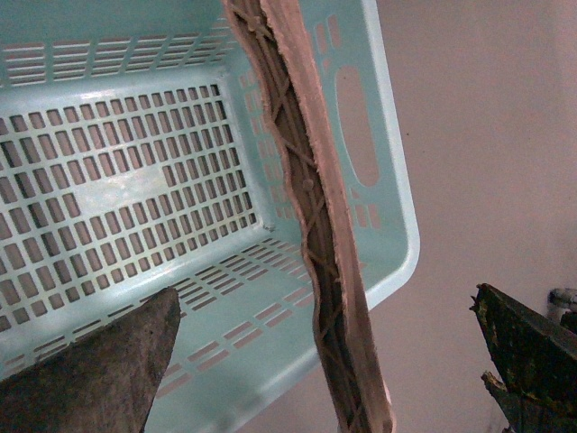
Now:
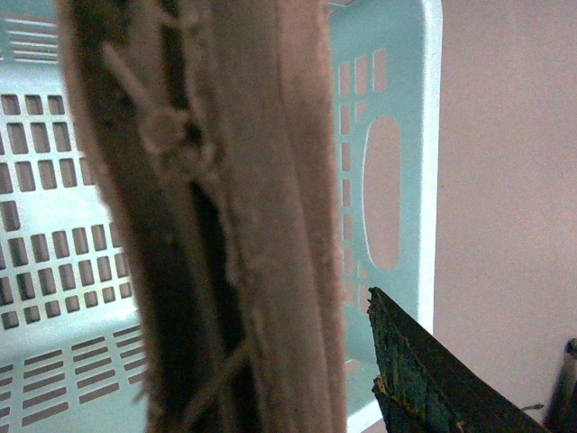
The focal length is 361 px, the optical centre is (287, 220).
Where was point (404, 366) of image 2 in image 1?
on the gripper
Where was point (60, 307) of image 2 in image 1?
[130, 252]
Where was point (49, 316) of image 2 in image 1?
[122, 259]
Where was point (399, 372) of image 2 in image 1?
on the gripper
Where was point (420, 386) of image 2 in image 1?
on the gripper
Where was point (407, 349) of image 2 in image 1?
on the gripper
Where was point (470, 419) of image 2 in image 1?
on the gripper
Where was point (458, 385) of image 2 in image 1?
on the gripper
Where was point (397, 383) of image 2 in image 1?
on the gripper
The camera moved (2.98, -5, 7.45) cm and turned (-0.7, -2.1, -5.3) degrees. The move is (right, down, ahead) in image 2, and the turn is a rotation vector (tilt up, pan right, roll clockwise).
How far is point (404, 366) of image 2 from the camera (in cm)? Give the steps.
Same point in image 1: it moves with the camera, so can't triangulate
Estimated depth ~ 7.6 cm
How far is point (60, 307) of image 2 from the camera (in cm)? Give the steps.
Same point in image 1: (130, 252)
Lens distortion: small
Without the rotation = (130, 252) rotated by (0.7, 2.1, 5.3) degrees = (144, 233)
Disparity in x = 144 - 60 = 84 px
Pixels from centre = 144 - 287 = -143 px
Depth = (focal length * move right - pixels from centre * move ahead) / disparity = (361 * 2.98 - (-143) * 7.45) / 84 = (1075.78 - (-1065.35)) / 84 = 2141.13 / 84 = 25.5 cm
